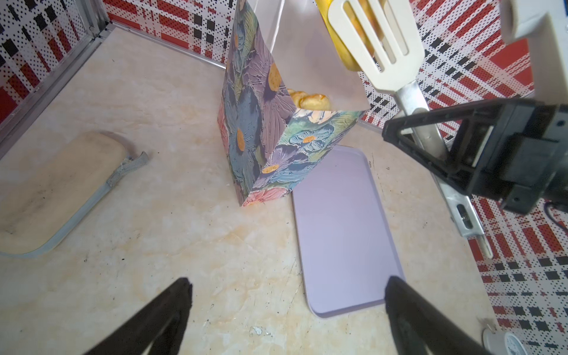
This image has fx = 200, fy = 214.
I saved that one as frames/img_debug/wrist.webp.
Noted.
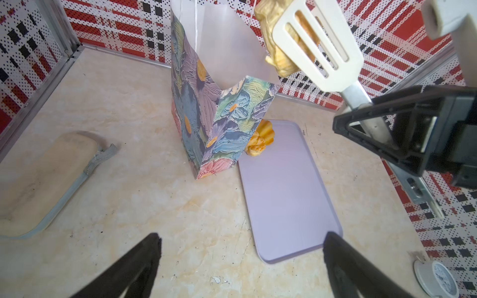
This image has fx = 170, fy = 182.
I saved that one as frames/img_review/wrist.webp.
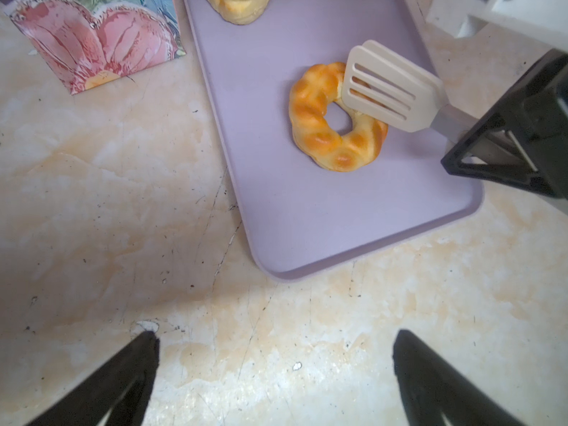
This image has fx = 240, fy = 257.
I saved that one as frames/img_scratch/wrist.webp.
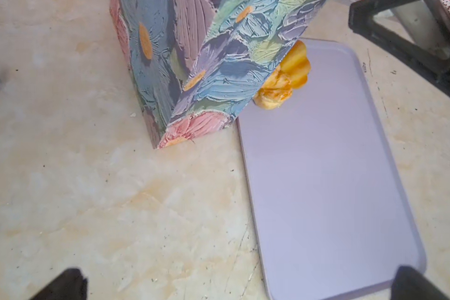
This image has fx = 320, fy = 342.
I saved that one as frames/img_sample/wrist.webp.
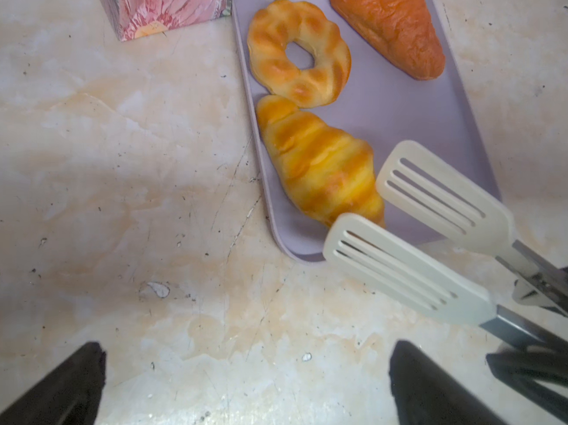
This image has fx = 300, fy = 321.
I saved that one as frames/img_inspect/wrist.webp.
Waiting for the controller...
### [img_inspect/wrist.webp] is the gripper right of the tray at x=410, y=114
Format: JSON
{"estimate": false}

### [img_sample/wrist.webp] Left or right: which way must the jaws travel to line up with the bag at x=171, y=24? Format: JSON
{"estimate": "left"}

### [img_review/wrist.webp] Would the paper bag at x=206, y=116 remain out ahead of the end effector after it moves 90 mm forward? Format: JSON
{"estimate": true}

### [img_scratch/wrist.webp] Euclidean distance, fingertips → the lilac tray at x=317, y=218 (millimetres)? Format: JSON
{"estimate_mm": 153}

